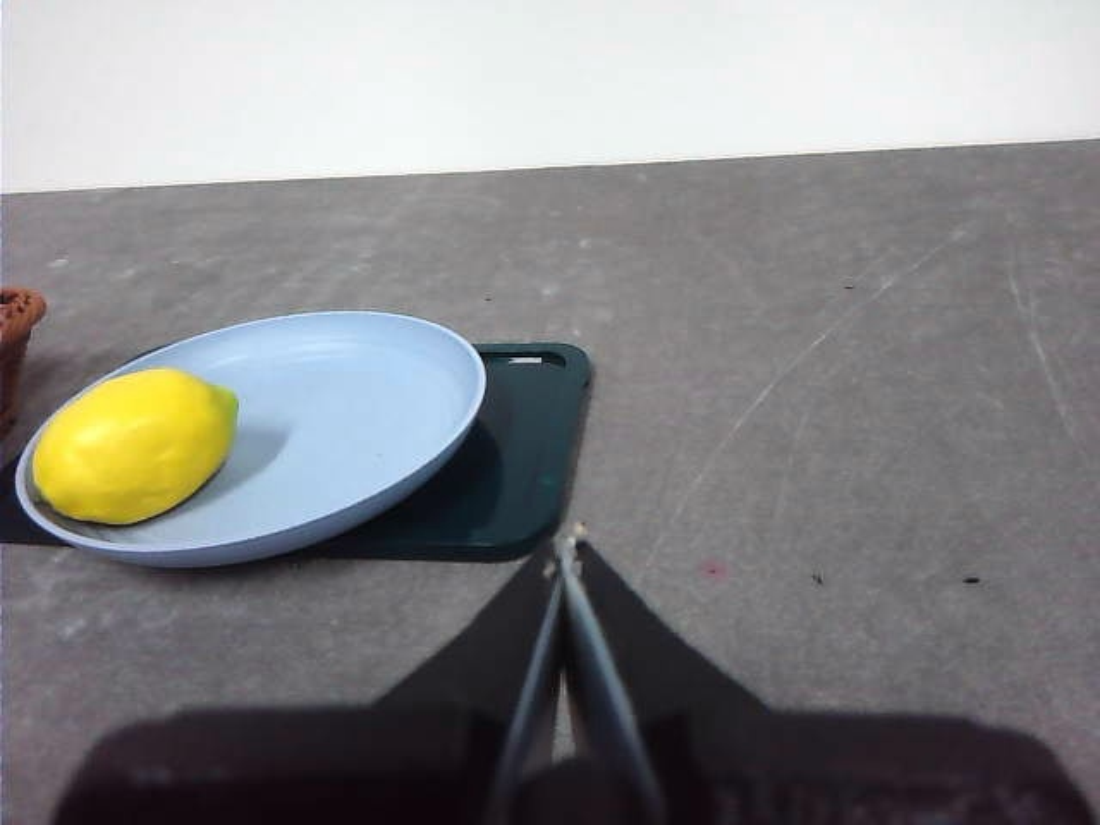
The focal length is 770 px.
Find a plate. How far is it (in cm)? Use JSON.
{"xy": [370, 404], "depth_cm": 38.9}
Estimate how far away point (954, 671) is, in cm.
24.4
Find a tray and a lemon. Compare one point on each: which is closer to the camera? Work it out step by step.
Tray: pixel (516, 466), depth ≈ 34.4 cm
Lemon: pixel (133, 444), depth ≈ 30.1 cm
Depths: 30.1 < 34.4
Closer: lemon
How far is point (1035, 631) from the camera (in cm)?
25.4
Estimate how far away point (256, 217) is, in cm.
68.2
